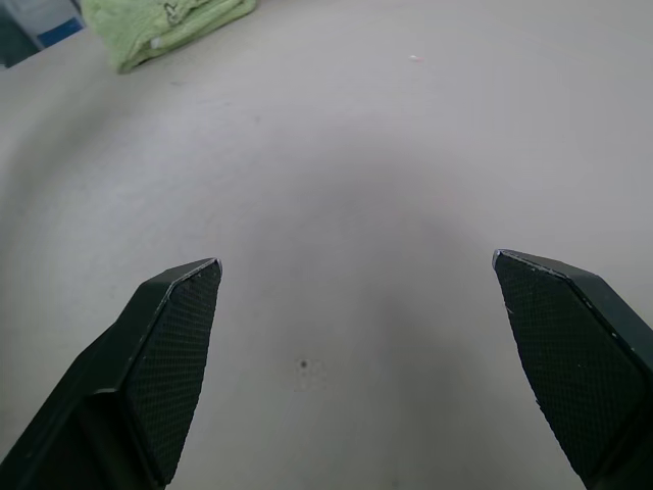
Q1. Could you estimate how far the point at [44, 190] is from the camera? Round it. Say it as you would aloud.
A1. Twelve inches

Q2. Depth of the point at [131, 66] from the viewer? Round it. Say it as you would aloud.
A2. Fifteen inches

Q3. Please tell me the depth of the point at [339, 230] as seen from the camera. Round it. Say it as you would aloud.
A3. Seven inches

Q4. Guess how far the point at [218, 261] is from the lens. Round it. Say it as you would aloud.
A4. Four inches

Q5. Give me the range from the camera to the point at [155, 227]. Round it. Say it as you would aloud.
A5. Nine inches

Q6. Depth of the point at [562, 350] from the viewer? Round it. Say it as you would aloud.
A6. Three inches

